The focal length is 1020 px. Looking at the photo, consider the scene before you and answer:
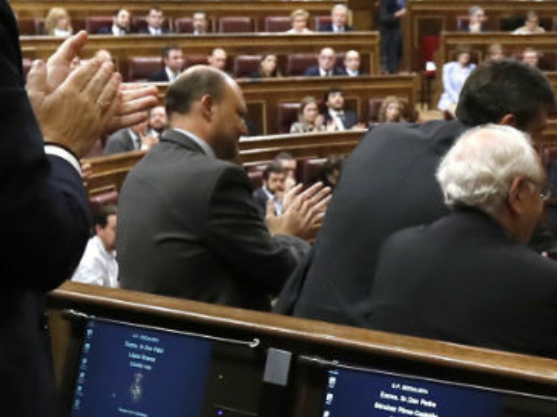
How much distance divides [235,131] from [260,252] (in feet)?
1.17

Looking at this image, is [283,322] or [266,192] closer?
[283,322]

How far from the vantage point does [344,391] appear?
4.80ft

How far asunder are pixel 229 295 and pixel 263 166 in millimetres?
4769

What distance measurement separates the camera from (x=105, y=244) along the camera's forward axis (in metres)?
4.05

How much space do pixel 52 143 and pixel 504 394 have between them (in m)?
0.64

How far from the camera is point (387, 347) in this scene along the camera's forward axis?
139cm

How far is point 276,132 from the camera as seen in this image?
25.7 ft

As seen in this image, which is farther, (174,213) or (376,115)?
(376,115)

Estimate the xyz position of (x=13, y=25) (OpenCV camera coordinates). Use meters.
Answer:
(-0.27, -0.19, 1.03)

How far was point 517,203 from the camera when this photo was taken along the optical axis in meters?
1.77

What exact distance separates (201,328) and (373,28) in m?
12.1

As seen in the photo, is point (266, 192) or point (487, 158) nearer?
point (487, 158)

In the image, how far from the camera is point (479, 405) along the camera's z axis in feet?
4.38

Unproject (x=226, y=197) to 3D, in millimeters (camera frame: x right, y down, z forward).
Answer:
(-108, -26, 2148)

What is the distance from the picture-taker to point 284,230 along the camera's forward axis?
2.51m

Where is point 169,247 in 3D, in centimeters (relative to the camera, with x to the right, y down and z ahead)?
(-23, 8, 217)

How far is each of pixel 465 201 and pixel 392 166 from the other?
449 mm

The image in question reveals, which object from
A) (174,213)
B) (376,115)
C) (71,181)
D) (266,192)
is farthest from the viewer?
(376,115)

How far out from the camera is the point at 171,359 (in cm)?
165

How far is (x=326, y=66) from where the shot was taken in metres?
8.18

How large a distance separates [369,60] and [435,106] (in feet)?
4.01

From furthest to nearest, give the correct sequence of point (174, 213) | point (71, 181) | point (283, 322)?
1. point (174, 213)
2. point (283, 322)
3. point (71, 181)
